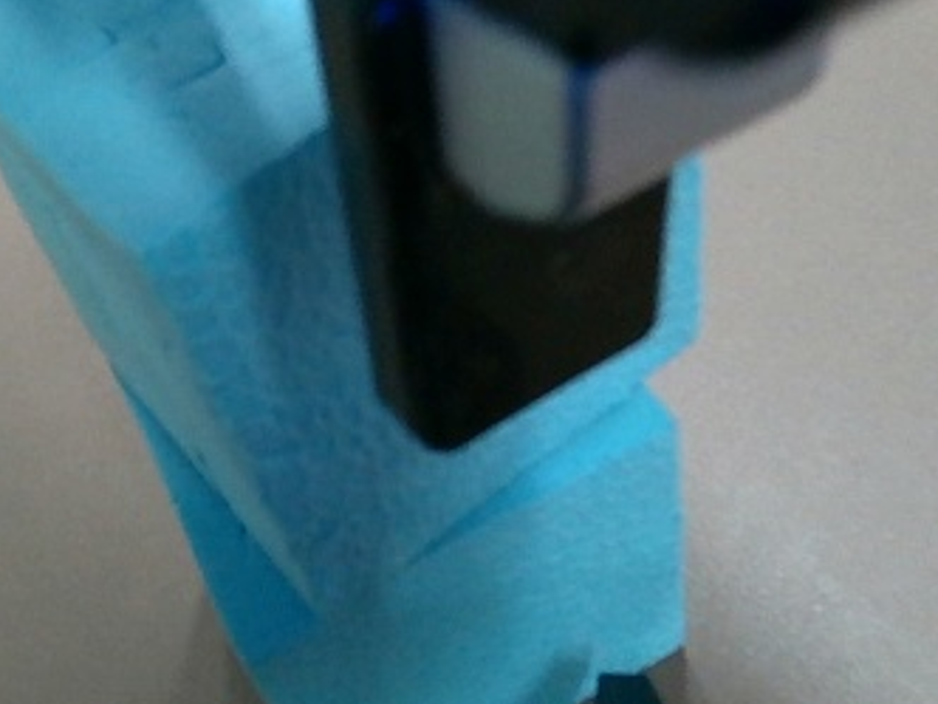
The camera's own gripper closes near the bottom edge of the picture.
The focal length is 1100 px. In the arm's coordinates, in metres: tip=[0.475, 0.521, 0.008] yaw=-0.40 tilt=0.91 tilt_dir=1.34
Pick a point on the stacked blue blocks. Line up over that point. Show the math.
Stacked blue blocks: pixel (380, 467)
Spot straight below the gripper: (285, 696)
Gap right in the image ≈ 0.027 m
Gap up in the image ≈ -0.007 m (as if seen from straight overhead; perspective puts the point's pixel above the landing spot)
Image right, in the arm's axes = (cos(yaw), sin(yaw)) = (cos(-0.40), sin(-0.40)) = (0.921, -0.389)
Image up, in the arm's axes = (-sin(yaw), cos(yaw)) = (0.389, 0.921)
Move = gap right * image right + gap up * image up = 0.027 * (0.921, -0.389) + (-0.007) * (0.389, 0.921) = (0.022, -0.017) m
Goal = tip + move = (0.475, 0.521) + (0.022, -0.017) = (0.497, 0.504) m
Distance to move = sqrt(0.022^2 + (-0.017)^2) = 0.028 m
Already lined up (within 0.02 m)? 0.028 >= 0.02, so no
